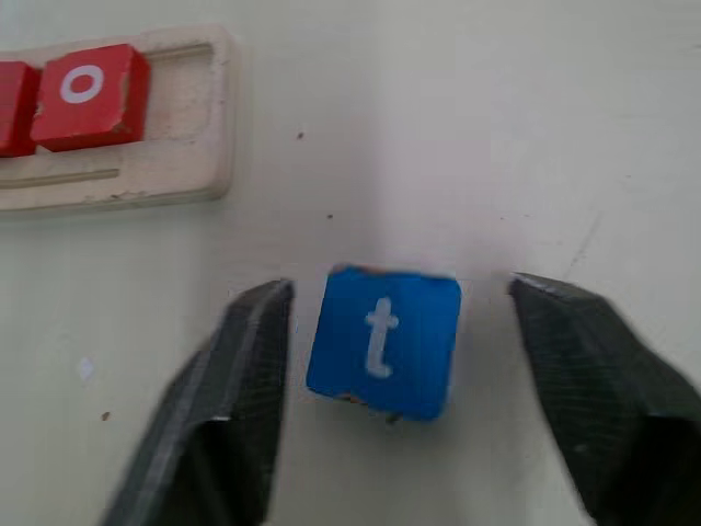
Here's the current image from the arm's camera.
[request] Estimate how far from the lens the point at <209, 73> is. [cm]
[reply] 13.5cm.
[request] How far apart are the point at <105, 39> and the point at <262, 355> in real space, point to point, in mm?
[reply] 131mm.
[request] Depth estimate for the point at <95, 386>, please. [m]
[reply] 0.117m.
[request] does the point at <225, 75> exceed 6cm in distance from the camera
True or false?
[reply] True.
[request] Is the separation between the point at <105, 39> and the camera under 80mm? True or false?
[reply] False.
